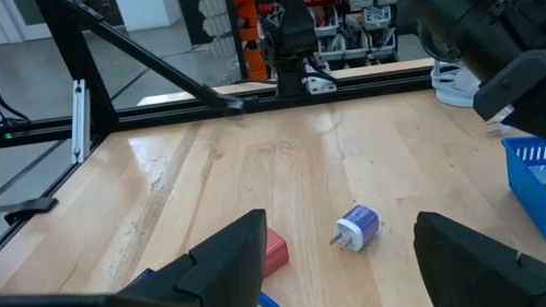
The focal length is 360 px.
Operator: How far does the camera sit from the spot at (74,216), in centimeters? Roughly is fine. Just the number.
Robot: 48
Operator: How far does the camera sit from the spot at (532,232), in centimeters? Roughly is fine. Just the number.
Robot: 31
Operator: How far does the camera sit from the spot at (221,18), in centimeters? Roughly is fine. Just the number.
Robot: 260
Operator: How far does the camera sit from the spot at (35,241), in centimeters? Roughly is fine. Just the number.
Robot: 45
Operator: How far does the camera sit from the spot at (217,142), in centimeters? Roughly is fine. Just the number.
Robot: 60
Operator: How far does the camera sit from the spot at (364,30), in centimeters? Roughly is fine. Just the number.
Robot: 218
